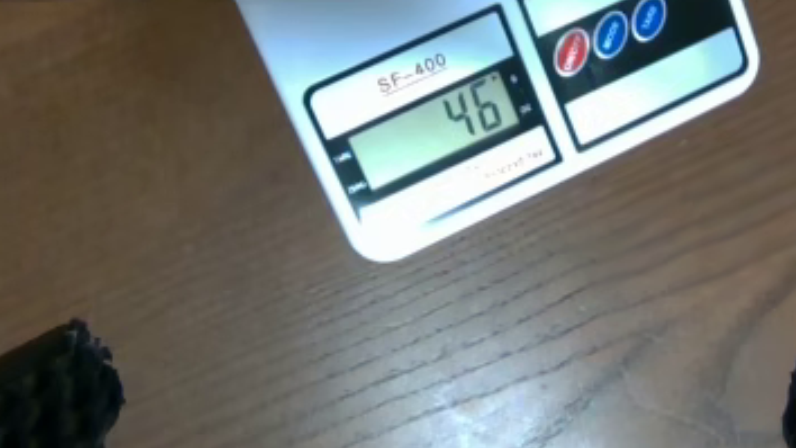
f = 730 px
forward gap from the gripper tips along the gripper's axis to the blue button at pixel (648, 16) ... 16.0 cm
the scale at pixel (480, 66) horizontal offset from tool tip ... right: 0.8 cm
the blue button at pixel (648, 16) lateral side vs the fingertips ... right
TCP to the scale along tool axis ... 14.5 cm
